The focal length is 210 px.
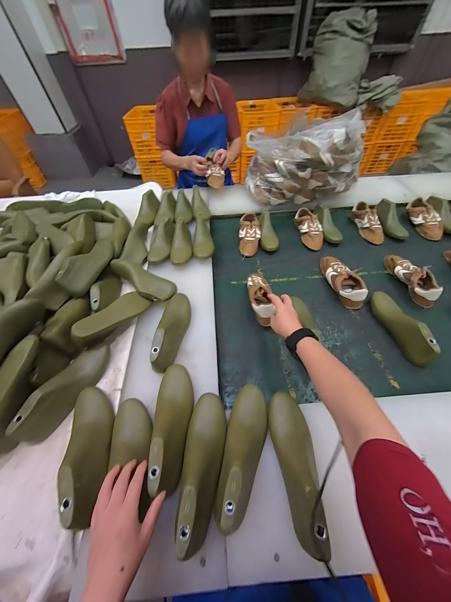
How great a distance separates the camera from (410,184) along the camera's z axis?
1172 mm

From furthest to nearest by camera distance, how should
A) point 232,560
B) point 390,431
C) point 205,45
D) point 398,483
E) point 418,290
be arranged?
point 205,45, point 418,290, point 232,560, point 390,431, point 398,483

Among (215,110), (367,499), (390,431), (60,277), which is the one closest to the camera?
(367,499)

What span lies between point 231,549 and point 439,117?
2.347m

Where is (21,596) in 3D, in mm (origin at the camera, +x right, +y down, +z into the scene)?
(-319, 463, 329)

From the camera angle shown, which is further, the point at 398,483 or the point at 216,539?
the point at 216,539

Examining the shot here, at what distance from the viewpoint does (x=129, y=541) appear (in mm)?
278

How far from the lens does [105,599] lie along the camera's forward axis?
0.247 m

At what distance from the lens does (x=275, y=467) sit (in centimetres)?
40.2

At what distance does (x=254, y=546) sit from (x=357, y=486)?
25.2 cm

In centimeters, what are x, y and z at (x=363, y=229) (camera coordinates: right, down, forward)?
(59.8, -31.0, 90.7)

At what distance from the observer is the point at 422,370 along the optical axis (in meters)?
0.546

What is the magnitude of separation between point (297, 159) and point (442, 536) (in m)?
1.008

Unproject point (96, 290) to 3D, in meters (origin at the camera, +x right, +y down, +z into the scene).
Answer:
(-0.369, -0.031, 0.598)

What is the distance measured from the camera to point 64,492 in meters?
0.331

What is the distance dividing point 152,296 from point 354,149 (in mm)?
948

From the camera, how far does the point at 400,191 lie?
3.350 feet

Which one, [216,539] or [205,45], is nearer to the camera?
[216,539]

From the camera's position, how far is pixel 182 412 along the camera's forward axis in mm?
435

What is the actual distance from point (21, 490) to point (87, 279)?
1.535ft

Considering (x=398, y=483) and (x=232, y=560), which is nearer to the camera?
(x=398, y=483)

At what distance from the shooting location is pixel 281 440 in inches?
15.78

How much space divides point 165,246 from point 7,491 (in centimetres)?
70.2
